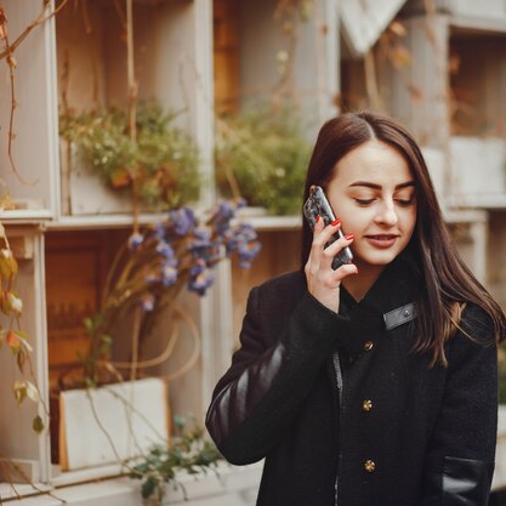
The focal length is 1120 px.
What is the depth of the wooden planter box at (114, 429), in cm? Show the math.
Edges: (58, 424), (169, 424)
Real size ≈ 26.7 cm
Apparent size = 169 - 58 = 111 px
Distance from the camera = focal length * real size / apparent size = 1120 * 26.7 / 111 = 269.4 cm
